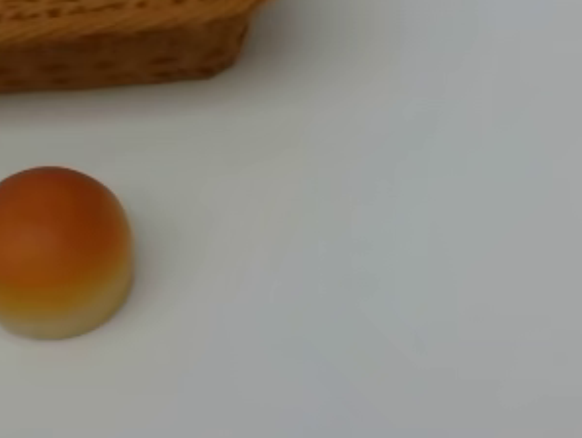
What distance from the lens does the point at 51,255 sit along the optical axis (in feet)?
1.402

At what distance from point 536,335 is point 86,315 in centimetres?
16.5

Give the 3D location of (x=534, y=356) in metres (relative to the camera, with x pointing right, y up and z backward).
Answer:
(0.086, -0.049, -0.437)

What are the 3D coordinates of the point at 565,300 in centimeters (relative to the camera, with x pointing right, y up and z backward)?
(10.1, -2.9, -45.2)

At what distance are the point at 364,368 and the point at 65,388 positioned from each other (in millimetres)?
110

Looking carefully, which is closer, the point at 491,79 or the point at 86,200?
the point at 86,200

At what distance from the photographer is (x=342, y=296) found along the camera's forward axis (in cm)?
45.8

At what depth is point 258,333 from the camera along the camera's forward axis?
448 mm

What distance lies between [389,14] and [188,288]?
0.182m

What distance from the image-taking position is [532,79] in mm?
530

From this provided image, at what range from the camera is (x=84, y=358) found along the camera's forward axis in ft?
1.456

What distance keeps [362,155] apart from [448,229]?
2.08 inches

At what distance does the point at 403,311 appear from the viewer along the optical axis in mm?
452

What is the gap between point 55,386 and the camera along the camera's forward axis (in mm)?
437

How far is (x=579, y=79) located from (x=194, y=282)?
19.5cm

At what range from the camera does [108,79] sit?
533mm

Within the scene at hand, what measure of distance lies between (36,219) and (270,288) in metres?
0.096

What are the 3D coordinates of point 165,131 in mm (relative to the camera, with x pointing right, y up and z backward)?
(-56, 39, -521)

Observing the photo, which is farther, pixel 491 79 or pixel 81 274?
pixel 491 79

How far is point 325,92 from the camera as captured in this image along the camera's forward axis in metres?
0.532
